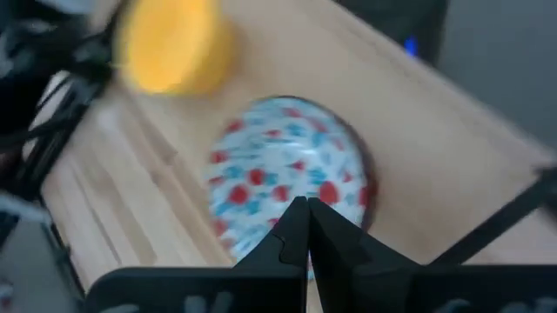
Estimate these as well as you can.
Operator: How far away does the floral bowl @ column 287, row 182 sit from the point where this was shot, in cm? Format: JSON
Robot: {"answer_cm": 22.8}
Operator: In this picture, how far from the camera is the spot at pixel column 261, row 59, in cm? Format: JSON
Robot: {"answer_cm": 28.5}
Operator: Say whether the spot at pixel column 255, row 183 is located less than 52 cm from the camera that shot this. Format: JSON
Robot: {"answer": true}
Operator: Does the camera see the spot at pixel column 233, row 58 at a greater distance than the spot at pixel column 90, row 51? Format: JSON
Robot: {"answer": false}
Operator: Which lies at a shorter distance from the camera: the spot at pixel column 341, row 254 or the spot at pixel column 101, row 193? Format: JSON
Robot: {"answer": "spot at pixel column 341, row 254"}
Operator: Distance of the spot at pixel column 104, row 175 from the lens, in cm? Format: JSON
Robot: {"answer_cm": 61.9}
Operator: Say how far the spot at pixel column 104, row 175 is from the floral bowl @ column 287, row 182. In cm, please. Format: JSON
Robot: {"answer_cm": 55.4}
